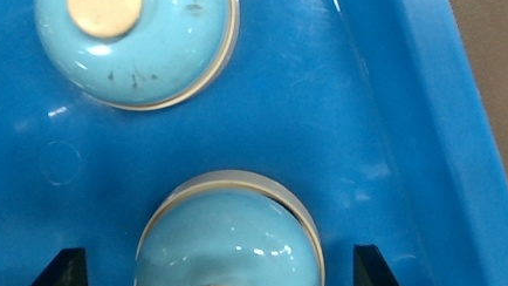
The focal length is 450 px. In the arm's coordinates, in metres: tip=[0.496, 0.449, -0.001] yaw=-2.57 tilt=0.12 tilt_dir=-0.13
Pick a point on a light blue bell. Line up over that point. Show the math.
Light blue bell: pixel (226, 277)
Where the gripper would land: (219, 254)
Gap right in the image ≈ 0.008 m
Gap up in the image ≈ 0.008 m, after correcting for the viewing angle (in raw pixels, the point is below the landing spot)
Image right, in the arm's axes = (cos(yaw), sin(yaw)) = (cos(-2.57), sin(-2.57)) = (-0.841, -0.541)
Image up, in the arm's axes = (-sin(yaw), cos(yaw)) = (0.541, -0.841)
Move = gap right · image right + gap up · image up = 0.008 · (-0.841, -0.541) + 0.008 · (0.541, -0.841) = (-0.002, -0.011) m
Target = tip + move = (0.496, 0.449) + (-0.002, -0.011) = (0.494, 0.438) m
Length of the move = √((-0.002)² + (-0.011)²) = 0.011 m
Lined up to begin with (within 0.02 m)? 0.011 < 0.02, so yes
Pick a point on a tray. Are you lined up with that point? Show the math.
Tray: pixel (434, 41)
Where the gripper would land: (219, 254)
Gap right in the image ≈ 0.066 m
Gap up in the image ≈ 0.074 m
Image right, in the arm's axes = (cos(yaw), sin(yaw)) = (cos(-2.57), sin(-2.57)) = (-0.841, -0.541)
Image up, in the arm's axes = (-sin(yaw), cos(yaw)) = (0.541, -0.841)
Move = gap right · image right + gap up · image up = 0.066 · (-0.841, -0.541) + 0.074 · (0.541, -0.841) = (-0.015, -0.098) m
Target = tip + move = (0.496, 0.449) + (-0.015, -0.098) = (0.481, 0.351) m
Length of the move = √((-0.015)² + (-0.098)²) = 0.099 m
Lined up (within 0.02 m)? 0.099 ≥ 0.02, so no
